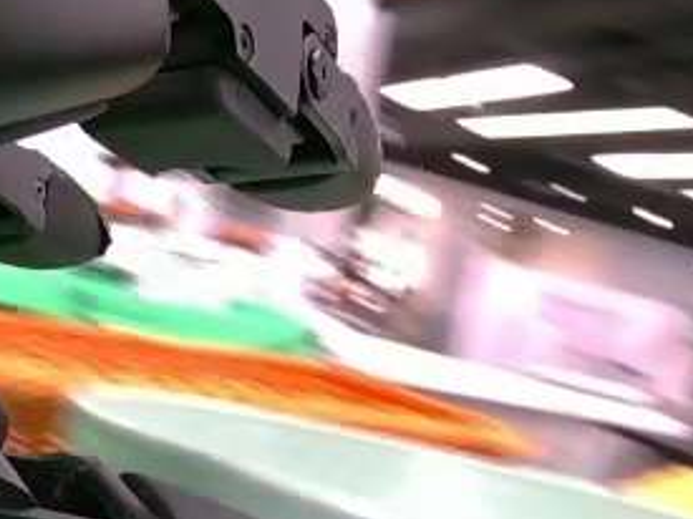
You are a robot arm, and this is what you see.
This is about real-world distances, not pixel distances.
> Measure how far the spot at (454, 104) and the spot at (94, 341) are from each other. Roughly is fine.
6.20 meters
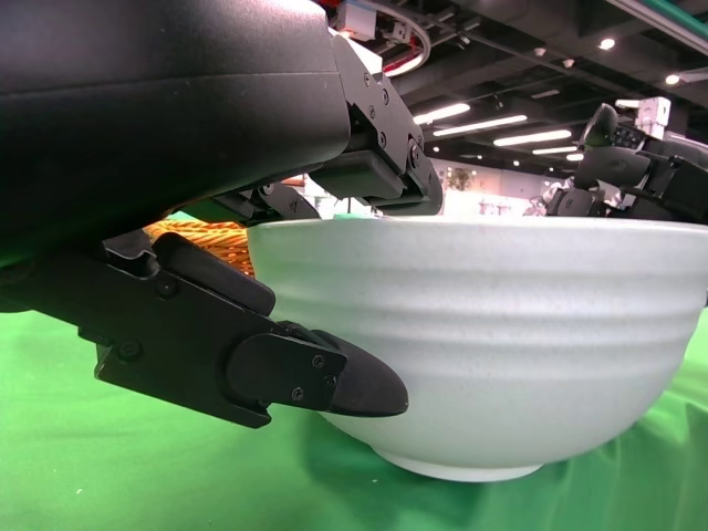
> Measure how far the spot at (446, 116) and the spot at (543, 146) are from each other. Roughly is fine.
1.46 meters
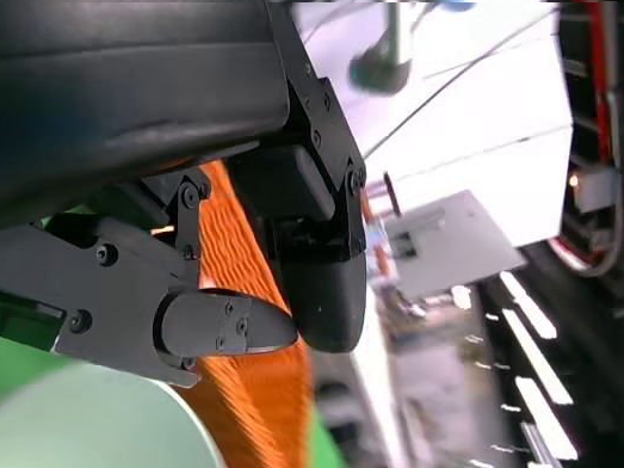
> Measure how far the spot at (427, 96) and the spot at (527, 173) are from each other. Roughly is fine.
0.61 meters
